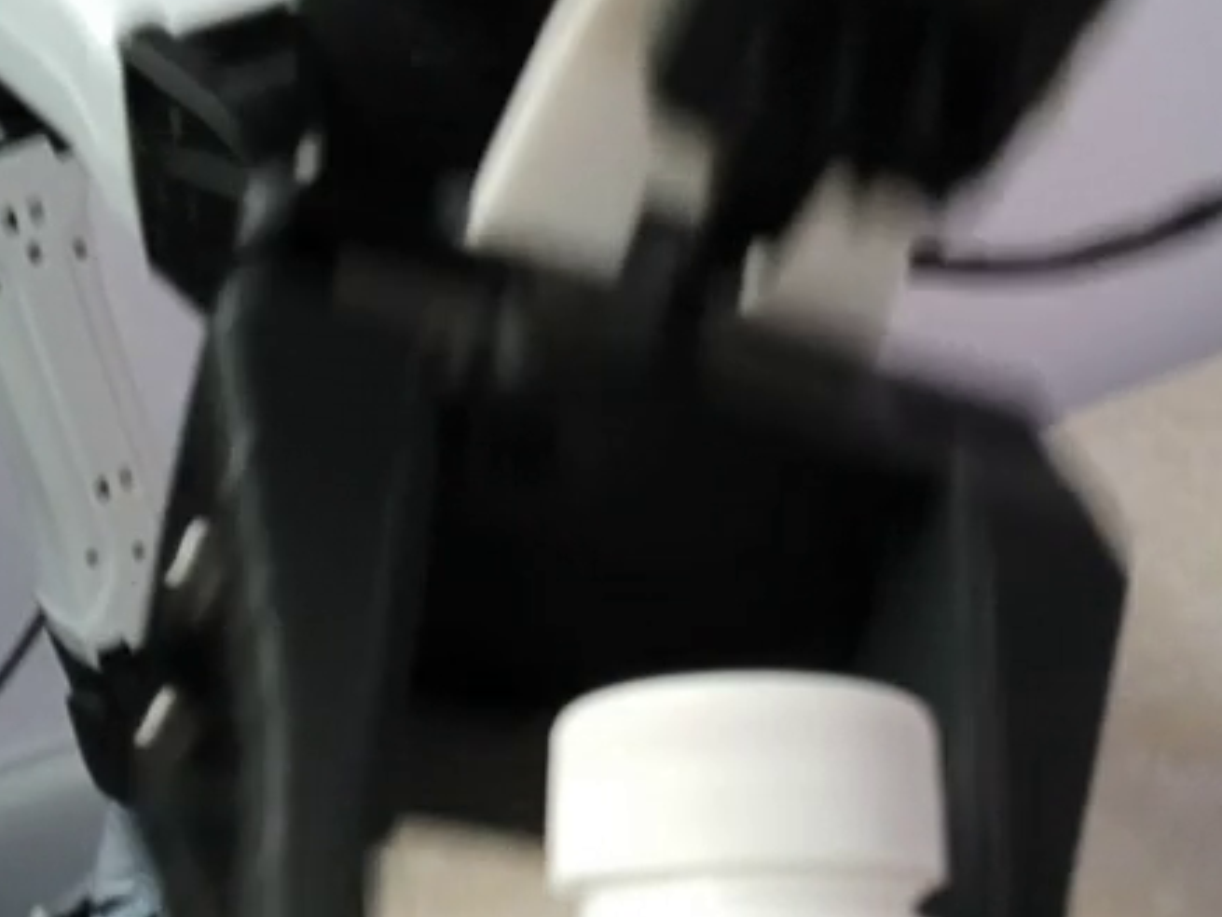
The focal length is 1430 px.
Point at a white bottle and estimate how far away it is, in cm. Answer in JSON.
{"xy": [745, 820], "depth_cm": 7.8}
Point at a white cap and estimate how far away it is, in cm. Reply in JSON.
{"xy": [689, 775], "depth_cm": 8.0}
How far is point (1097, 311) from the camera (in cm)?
91.2
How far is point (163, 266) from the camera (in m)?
0.276
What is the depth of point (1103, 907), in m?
0.462
